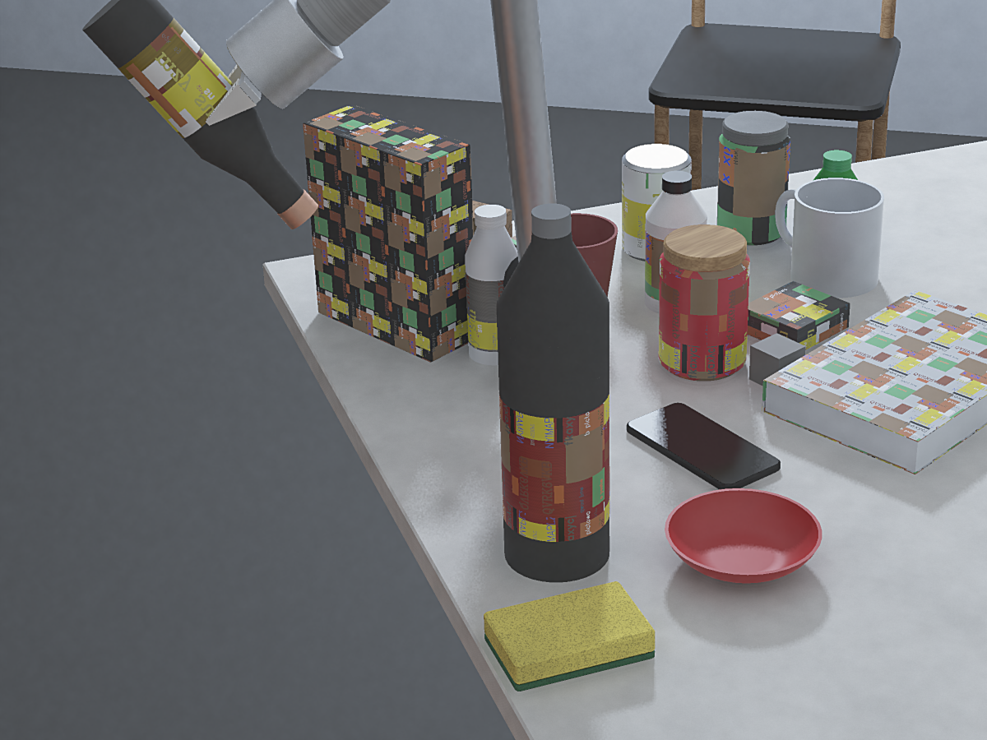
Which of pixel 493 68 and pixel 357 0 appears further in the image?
pixel 493 68

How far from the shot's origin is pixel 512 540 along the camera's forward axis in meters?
1.60

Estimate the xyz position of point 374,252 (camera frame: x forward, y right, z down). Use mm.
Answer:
(1932, -117, -116)

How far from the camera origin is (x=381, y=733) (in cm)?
276.7

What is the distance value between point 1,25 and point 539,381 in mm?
4037

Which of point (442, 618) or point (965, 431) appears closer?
point (965, 431)

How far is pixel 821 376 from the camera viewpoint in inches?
71.52

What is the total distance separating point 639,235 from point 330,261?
34.5 centimetres

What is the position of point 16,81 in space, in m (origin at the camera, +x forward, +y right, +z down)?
(5.161, -1.255, -0.759)

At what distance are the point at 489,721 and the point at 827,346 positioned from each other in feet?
3.62

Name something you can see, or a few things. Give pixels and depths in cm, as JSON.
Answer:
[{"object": "sponge", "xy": [568, 635], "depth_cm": 149.1}, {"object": "block", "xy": [772, 356], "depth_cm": 184.9}]

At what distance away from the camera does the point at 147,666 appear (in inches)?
114.99

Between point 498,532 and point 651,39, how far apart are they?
10.608ft

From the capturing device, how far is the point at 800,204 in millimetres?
2012

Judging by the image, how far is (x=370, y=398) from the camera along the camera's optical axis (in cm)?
187.6

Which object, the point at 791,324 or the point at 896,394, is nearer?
the point at 896,394

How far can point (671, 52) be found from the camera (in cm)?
385.9

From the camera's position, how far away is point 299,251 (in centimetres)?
418.5
